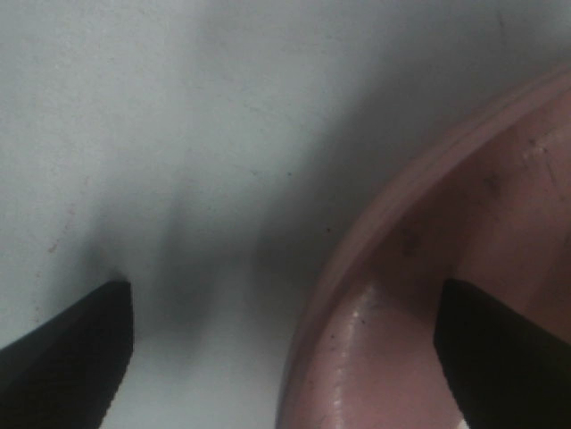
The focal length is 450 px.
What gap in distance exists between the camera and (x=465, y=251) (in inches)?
4.31

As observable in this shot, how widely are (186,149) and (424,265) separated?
0.063 m

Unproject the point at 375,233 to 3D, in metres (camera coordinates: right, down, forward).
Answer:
(0.021, 0.009, 0.106)

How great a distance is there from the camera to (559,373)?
0.075 metres

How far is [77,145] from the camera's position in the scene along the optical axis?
0.317ft

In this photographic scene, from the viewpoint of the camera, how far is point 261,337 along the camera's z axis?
0.118m

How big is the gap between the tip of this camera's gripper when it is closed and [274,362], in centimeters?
1.4

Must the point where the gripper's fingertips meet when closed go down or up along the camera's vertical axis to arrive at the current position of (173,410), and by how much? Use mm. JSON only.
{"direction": "down", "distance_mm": 27}

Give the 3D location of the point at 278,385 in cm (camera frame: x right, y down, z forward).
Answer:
(-0.2, 5.2, 12.4)

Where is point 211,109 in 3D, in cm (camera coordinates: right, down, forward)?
(-1.6, -1.9, 9.8)

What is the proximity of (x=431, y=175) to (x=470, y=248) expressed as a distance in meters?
0.022

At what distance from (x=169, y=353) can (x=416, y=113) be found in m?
0.086

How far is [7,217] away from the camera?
100mm

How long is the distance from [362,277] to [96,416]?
6.7cm

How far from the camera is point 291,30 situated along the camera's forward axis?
95 millimetres

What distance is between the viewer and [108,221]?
0.103 m

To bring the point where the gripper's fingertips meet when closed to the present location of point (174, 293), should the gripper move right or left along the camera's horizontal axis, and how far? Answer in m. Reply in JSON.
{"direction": "left", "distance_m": 0.028}

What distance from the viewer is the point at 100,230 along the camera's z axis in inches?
4.08

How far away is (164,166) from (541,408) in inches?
3.43

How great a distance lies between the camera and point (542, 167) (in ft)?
0.340

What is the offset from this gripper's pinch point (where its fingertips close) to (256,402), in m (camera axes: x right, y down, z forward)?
(-0.008, 0.026, 0.004)

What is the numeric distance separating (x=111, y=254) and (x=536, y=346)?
0.092 meters
